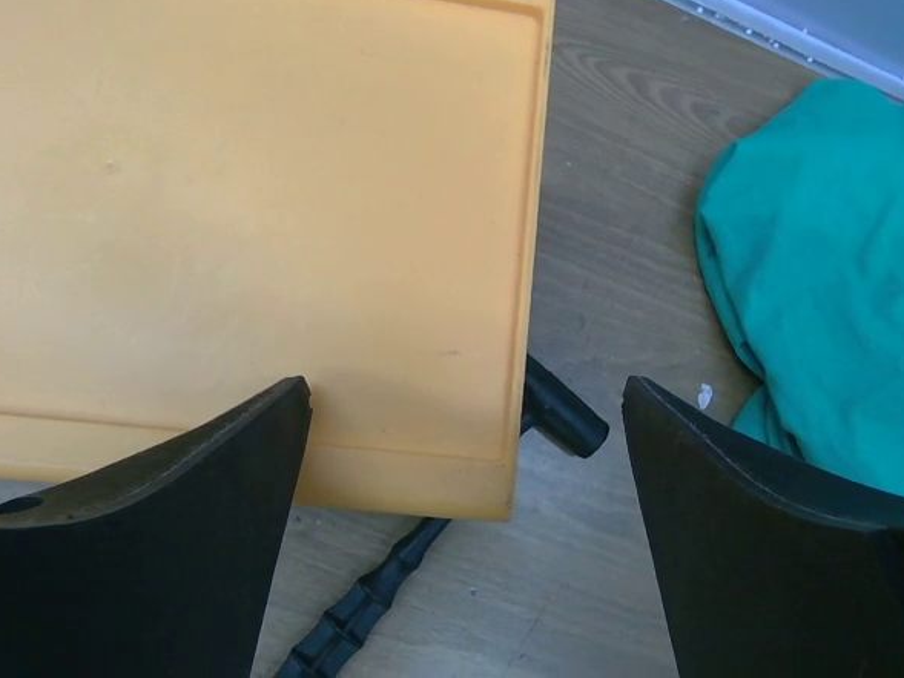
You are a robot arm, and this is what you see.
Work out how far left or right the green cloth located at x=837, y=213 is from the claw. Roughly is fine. right: 18 centimetres
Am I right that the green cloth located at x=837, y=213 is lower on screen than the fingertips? no
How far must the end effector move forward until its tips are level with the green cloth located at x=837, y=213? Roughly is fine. approx. 14 centimetres
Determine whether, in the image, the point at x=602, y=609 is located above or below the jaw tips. below
